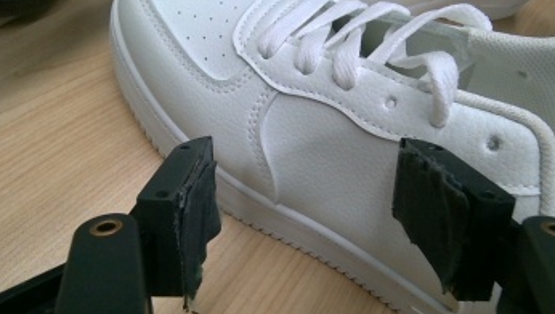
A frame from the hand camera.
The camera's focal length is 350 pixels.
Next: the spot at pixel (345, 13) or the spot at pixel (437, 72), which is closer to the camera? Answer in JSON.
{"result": "spot at pixel (437, 72)"}
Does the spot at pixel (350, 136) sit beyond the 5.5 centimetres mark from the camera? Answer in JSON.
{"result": true}
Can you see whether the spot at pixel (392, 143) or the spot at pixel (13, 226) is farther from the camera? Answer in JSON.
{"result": "spot at pixel (13, 226)"}
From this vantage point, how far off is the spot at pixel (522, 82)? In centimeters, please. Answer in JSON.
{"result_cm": 12.7}
